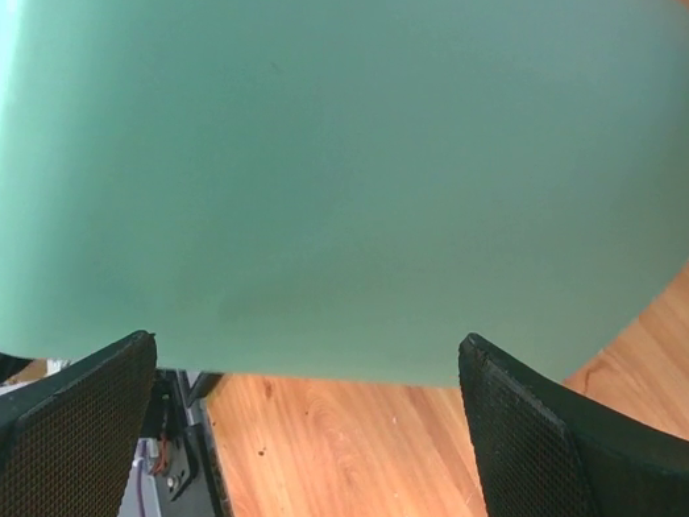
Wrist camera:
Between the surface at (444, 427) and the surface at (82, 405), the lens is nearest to the surface at (82, 405).
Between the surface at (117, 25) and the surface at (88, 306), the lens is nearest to the surface at (117, 25).
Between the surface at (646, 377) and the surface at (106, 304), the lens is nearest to the surface at (106, 304).
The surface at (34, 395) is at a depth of 9.6 cm.
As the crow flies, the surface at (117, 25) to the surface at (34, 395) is 7.1 cm.
